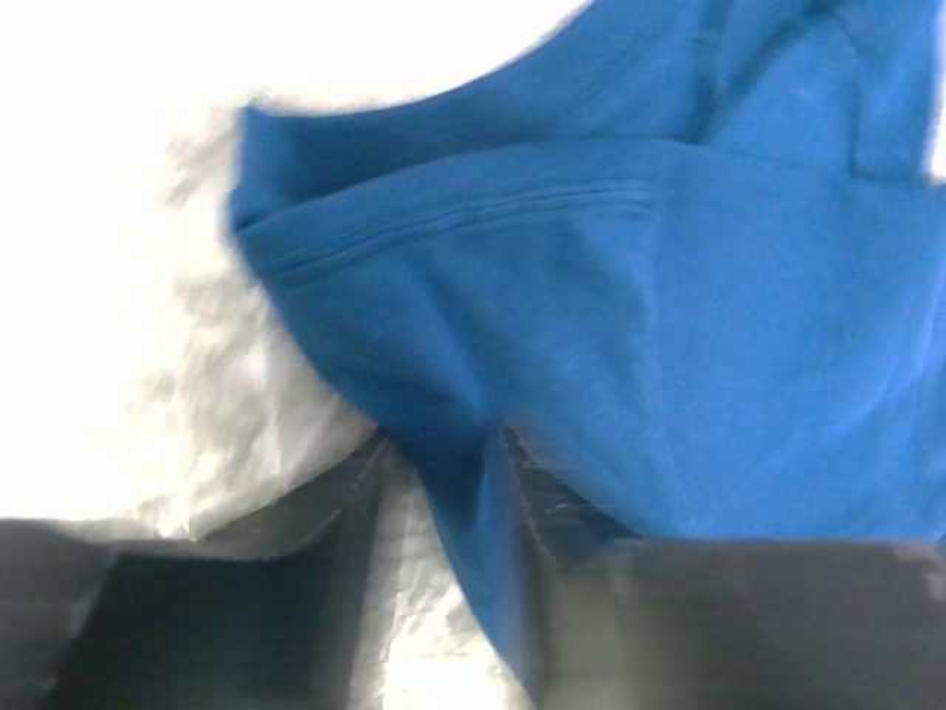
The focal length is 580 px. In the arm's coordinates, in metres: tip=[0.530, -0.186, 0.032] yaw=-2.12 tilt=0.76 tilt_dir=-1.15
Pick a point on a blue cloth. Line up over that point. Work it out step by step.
Blue cloth: at (652, 247)
Spot straight below the gripper: (444, 425)
Gap right in the picture ≈ 0.065 m
Gap up in the picture ≈ 0.043 m
Picture right, in the arm's axes = (cos(yaw), sin(yaw)) = (cos(-2.12), sin(-2.12)) = (-0.522, -0.853)
Picture up, in the arm's axes = (-sin(yaw), cos(yaw)) = (0.853, -0.522)
Move = gap right × picture right + gap up × picture up = 0.065 × (-0.522, -0.853) + 0.043 × (0.853, -0.522) = (0.003, -0.078) m
Goal = tip + move = (0.530, -0.186) + (0.003, -0.078) = (0.533, -0.264) m
Length of the move = √(0.003² + (-0.078)²) = 0.078 m
Already lined up (within 0.02 m)? 0.078 ≥ 0.02, so no
